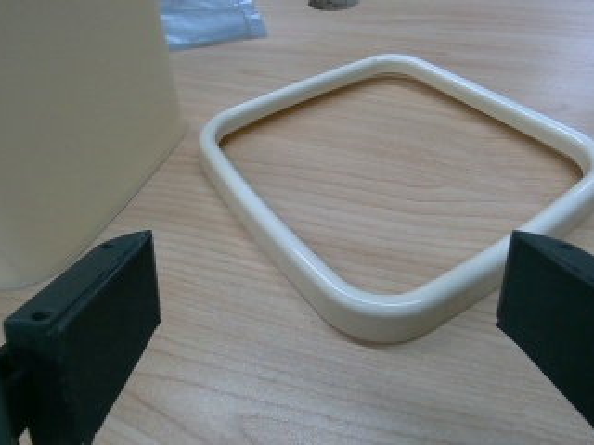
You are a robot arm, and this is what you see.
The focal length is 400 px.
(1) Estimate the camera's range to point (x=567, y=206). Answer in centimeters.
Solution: Somewhere near 16.7 cm.
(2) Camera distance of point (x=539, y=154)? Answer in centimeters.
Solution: About 21.1 cm from the camera.
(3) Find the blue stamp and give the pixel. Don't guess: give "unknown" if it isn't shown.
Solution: unknown
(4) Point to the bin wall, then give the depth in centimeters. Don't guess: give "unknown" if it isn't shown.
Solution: (x=32, y=119), 14.5 cm
